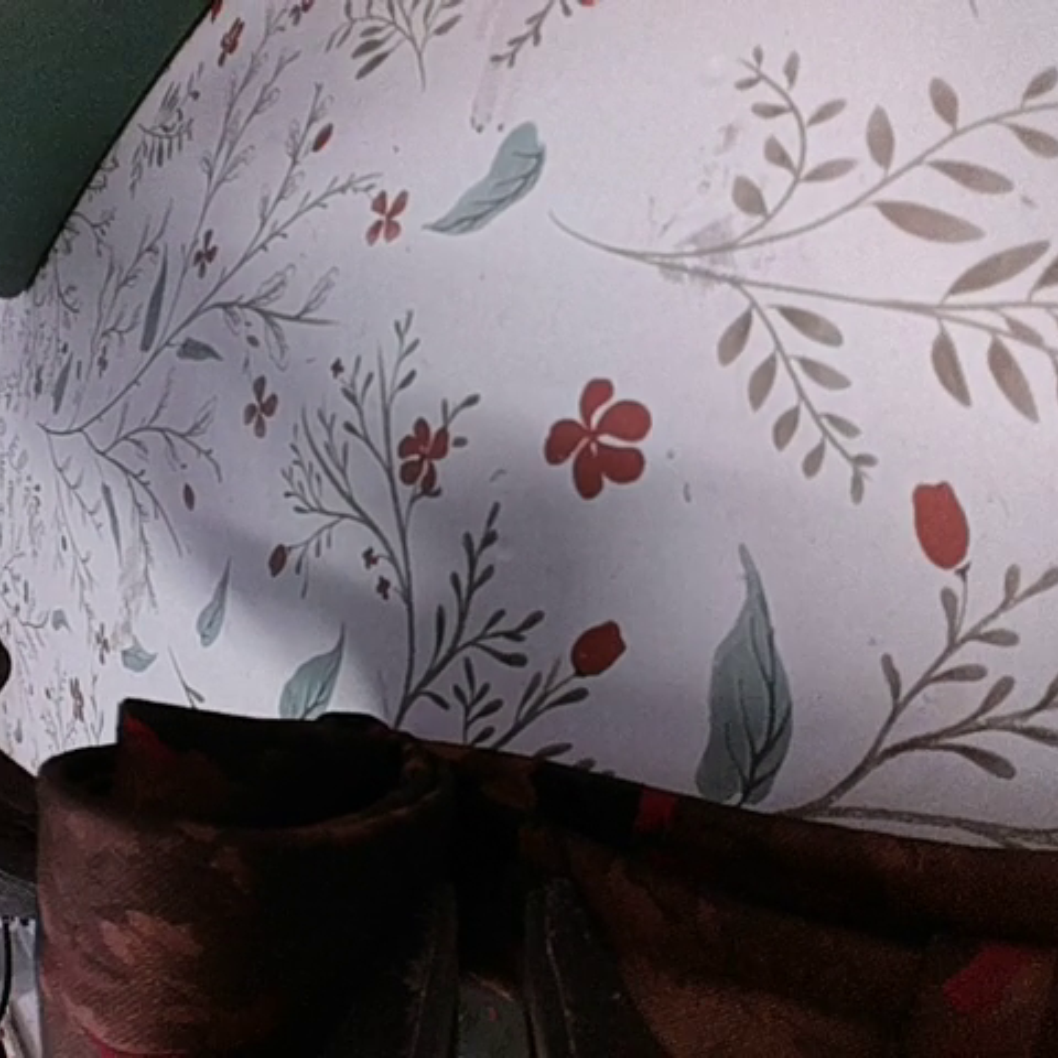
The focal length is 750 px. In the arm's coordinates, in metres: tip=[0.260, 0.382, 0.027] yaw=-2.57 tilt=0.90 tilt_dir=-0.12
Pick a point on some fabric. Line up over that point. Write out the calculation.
Fabric: pixel (644, 920)
Spot straight below the gripper: (490, 909)
Gap right in the picture ≈ 0.019 m
Gap up in the picture ≈ 0.000 m
Picture right, in the arm's axes = (cos(yaw), sin(yaw)) = (cos(-2.57), sin(-2.57)) = (-0.841, -0.541)
Picture up, in the arm's axes = (-sin(yaw), cos(yaw)) = (0.541, -0.841)
Move = gap right × picture right + gap up × picture up = 0.019 × (-0.841, -0.541) + 0.000 × (0.541, -0.841) = (-0.016, -0.010) m
Goal = tip + move = (0.260, 0.382) + (-0.016, -0.010) = (0.244, 0.372) m
Length of the move = √((-0.016)² + (-0.010)²) = 0.019 m
Lined up before the move (within 0.02 m)? 0.019 < 0.02, so yes
